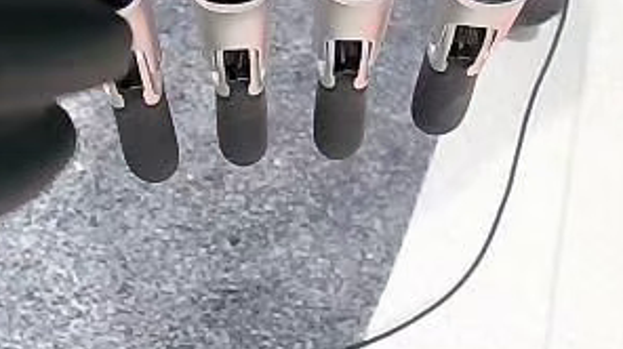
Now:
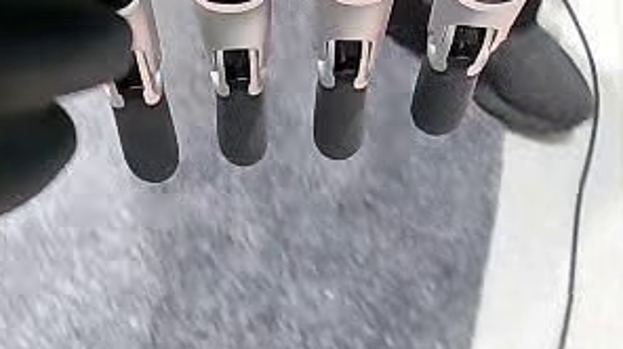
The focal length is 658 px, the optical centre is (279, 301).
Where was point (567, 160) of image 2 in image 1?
[528, 55]
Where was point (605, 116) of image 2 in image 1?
[572, 18]
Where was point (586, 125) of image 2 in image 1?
[552, 21]
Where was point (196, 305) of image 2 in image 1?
hidden
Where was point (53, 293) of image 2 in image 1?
out of view
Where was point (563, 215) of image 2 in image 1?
[513, 110]
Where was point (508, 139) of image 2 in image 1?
hidden
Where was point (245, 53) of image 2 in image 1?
on the gripper
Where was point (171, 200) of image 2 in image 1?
hidden
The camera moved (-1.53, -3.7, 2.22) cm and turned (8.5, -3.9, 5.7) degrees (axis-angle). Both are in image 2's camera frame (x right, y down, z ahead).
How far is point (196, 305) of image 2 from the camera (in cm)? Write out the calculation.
In image 1: hidden, so can't triangulate
Depth ≈ 57.5 cm
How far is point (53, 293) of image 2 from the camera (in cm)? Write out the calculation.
In image 1: out of view, so can't triangulate
Depth ≈ 54.7 cm
